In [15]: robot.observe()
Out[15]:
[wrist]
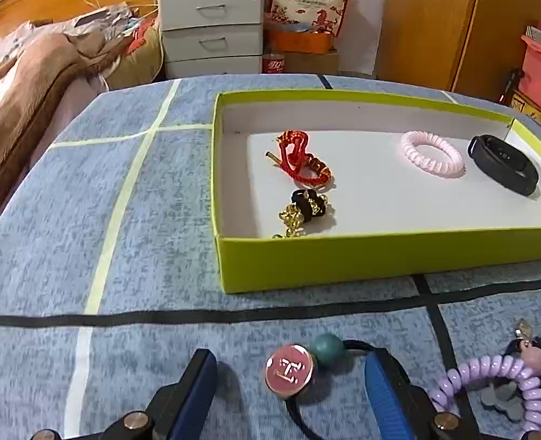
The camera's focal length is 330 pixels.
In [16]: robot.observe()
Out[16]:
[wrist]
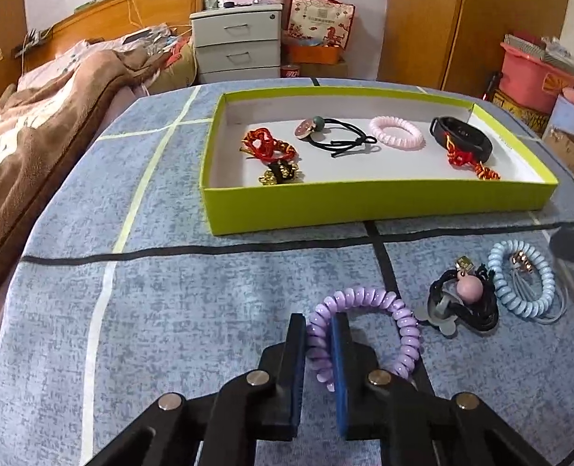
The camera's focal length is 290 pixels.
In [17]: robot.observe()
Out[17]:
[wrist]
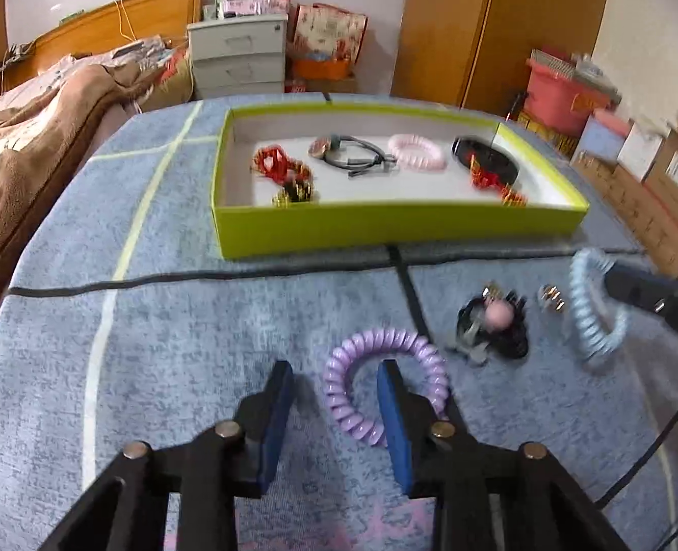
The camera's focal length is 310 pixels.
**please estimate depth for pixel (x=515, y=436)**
11.0 centimetres

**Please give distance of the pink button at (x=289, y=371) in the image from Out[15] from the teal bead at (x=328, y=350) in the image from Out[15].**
1.6 centimetres

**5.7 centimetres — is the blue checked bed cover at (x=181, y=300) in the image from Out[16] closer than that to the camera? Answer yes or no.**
no

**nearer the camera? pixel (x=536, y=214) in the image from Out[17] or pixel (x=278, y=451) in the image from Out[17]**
pixel (x=278, y=451) in the image from Out[17]

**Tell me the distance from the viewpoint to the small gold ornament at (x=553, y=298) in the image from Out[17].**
15.7 centimetres

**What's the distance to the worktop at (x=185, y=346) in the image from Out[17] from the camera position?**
12.3 centimetres

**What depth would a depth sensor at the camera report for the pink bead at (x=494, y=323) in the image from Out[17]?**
13.9 centimetres

